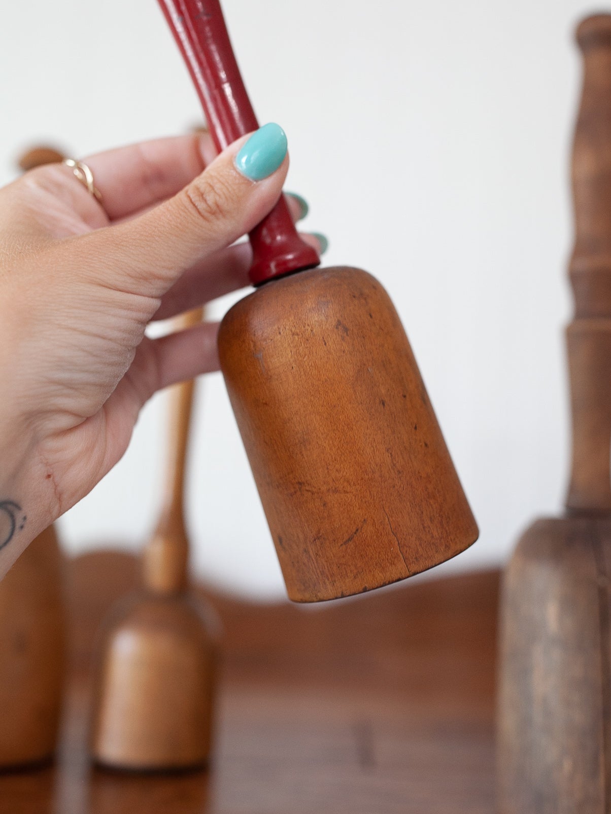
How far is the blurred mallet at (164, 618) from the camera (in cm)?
56.6
